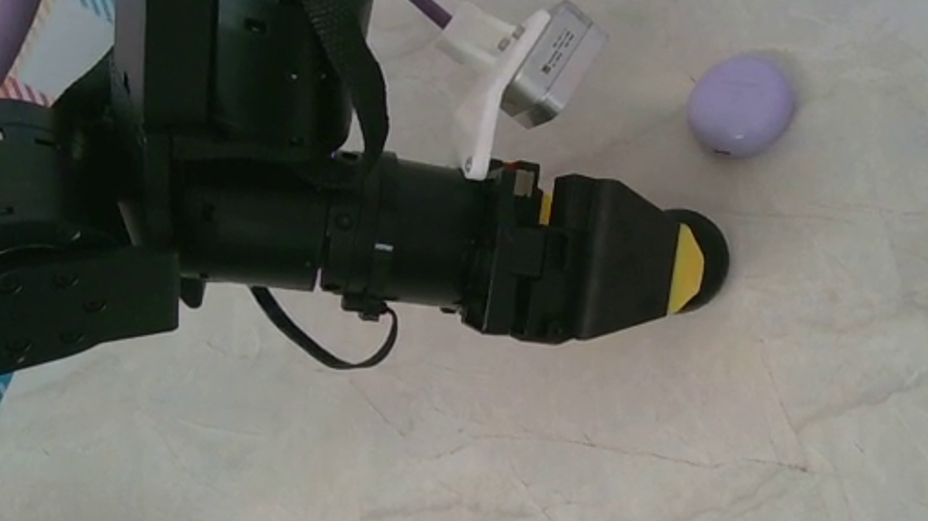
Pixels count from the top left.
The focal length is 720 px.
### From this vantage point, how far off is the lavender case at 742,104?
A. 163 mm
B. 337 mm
B

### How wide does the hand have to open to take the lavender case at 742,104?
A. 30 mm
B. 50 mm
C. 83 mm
B

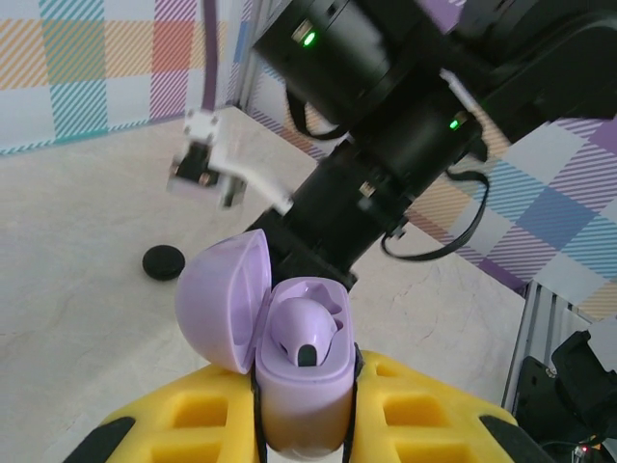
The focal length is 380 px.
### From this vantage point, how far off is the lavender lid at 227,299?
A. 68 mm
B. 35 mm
A

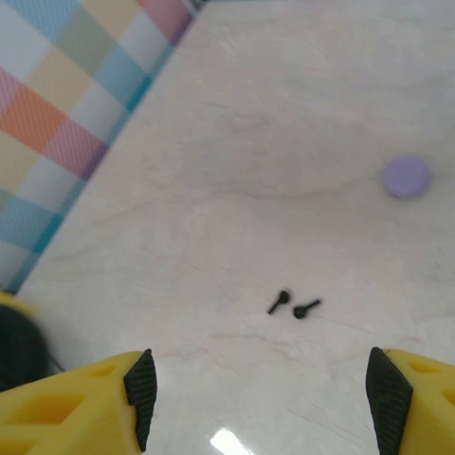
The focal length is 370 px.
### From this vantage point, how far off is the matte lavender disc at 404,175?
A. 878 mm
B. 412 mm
B

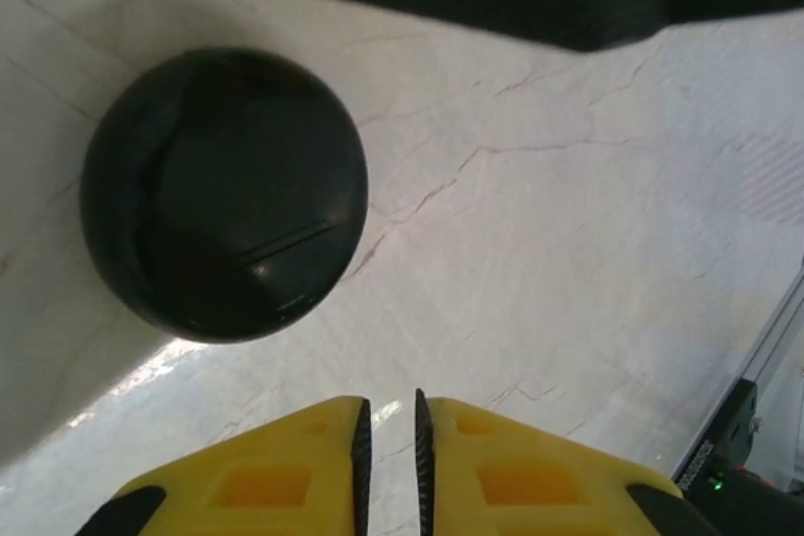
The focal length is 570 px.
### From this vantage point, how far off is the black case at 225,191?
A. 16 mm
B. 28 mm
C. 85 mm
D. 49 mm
C

